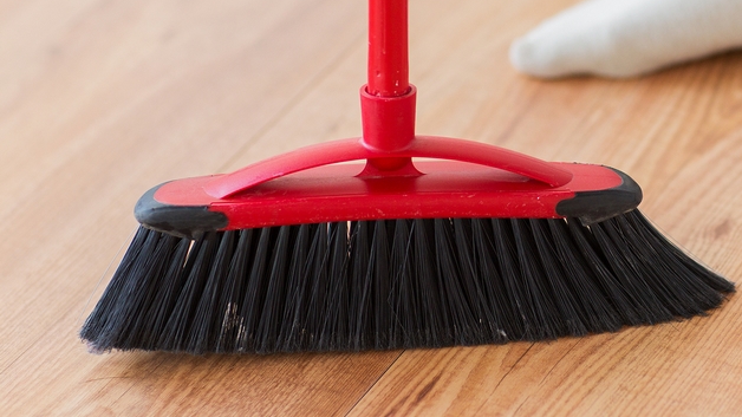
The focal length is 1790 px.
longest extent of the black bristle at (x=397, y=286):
32 cm.
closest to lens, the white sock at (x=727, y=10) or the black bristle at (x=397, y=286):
The black bristle.
